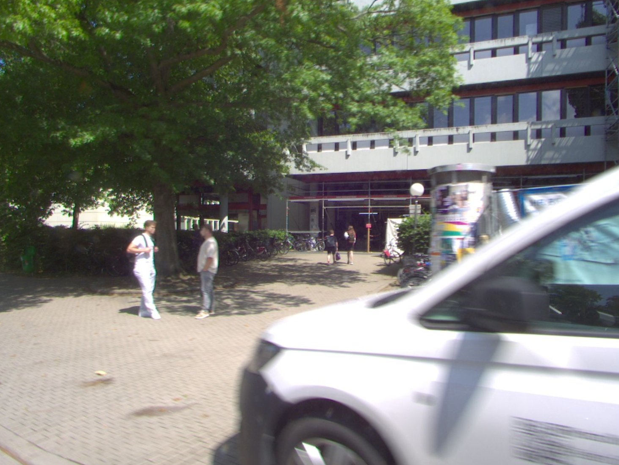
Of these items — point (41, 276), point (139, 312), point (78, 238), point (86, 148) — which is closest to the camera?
point (139, 312)

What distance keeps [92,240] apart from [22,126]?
8296mm

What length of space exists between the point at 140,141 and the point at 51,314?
432 cm

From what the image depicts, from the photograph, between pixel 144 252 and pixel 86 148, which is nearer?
pixel 144 252

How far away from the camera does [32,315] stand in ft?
26.7

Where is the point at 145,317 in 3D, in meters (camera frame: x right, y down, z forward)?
(-2.98, 1.49, 7.72)

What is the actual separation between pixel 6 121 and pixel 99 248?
977 cm

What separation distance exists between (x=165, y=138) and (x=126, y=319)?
478cm

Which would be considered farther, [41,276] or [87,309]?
[41,276]

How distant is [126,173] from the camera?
38.5 ft

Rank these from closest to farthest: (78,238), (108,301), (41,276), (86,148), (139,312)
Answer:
(139,312) < (108,301) < (86,148) < (41,276) < (78,238)

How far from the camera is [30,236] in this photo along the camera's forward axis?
55.4 ft

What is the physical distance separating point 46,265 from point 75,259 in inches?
88.2

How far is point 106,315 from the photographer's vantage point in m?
8.00

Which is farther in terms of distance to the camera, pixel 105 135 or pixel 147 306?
pixel 105 135

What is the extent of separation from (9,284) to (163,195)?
17.1 feet

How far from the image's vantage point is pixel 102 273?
15.0 meters

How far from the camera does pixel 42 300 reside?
9.80m

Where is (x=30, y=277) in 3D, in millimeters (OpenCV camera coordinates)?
(-9397, 1465, 14561)

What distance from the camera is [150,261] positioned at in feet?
26.4

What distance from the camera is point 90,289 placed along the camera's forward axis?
11347mm

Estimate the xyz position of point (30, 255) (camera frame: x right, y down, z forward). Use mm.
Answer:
(-10169, 813, 15785)

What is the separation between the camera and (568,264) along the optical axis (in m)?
1.41
